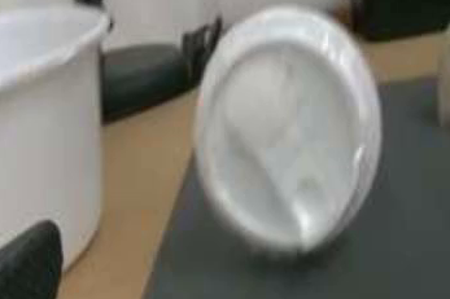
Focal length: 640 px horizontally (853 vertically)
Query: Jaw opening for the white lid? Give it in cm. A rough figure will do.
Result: 9
